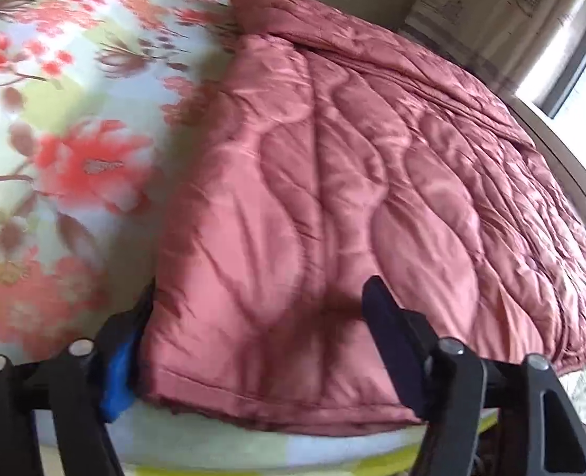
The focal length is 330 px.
Q: Tell me how far into the scene the floral sheet at (3,128) sits, measured from the camera. Answer in a sentence.
A: The range from the camera to the floral sheet at (3,128) is 11.9 cm.
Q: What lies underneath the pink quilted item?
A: A pale floral fabric
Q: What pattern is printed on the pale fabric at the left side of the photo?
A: A floral pattern
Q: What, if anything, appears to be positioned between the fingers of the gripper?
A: The edge of the pink quilted fabric
